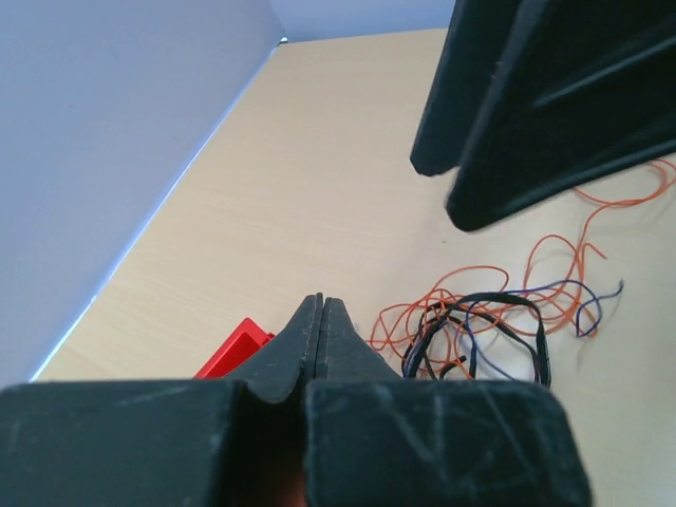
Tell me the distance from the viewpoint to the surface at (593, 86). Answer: 3.6 inches.
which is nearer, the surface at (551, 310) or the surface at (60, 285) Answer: The surface at (551, 310) is closer.
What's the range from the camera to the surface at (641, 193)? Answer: Its depth is about 13.6 inches.
